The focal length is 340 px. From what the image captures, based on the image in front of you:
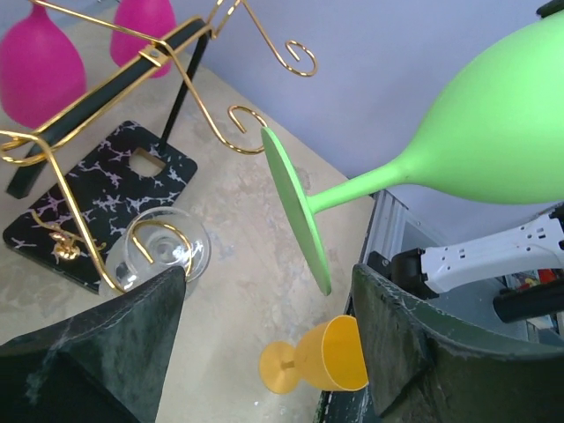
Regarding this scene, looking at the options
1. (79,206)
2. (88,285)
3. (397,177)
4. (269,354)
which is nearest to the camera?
(397,177)

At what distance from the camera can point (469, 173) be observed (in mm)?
158

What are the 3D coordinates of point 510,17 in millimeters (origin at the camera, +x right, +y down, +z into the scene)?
(357, -314, 540)

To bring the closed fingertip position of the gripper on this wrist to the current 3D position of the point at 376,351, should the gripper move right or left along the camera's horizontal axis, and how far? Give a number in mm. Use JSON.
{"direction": "right", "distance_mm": 37}

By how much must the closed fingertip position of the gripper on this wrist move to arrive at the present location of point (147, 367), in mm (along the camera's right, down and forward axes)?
(-35, 23, -43)

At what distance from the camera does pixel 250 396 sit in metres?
0.483

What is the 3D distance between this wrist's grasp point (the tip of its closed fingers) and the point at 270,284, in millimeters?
444

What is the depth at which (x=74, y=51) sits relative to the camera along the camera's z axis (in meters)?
0.349

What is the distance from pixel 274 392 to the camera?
501mm

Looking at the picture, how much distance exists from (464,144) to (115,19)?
1.495 ft

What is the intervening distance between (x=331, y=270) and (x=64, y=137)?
20.61 inches

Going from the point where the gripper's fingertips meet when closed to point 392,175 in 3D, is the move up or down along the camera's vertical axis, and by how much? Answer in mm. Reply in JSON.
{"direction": "up", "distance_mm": 45}

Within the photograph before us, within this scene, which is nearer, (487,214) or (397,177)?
(397,177)

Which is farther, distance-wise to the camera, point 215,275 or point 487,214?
point 487,214

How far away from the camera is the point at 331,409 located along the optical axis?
53.2 cm

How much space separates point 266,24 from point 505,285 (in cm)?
90.0

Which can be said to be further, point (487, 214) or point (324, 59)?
point (487, 214)

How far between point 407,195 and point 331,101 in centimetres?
30.7

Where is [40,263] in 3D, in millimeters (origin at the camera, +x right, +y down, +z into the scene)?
(-305, 61, 420)

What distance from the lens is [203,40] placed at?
0.394m

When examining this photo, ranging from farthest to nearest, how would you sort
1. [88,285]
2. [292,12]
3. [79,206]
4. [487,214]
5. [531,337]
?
[531,337] → [487,214] → [292,12] → [79,206] → [88,285]

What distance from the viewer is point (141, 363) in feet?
0.330

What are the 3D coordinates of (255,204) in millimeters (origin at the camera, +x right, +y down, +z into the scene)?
(-58, -18, 642)

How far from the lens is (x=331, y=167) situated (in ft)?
2.656

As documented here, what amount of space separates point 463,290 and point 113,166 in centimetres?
81.3

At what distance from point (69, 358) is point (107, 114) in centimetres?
59.5

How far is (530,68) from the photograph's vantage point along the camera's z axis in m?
0.138
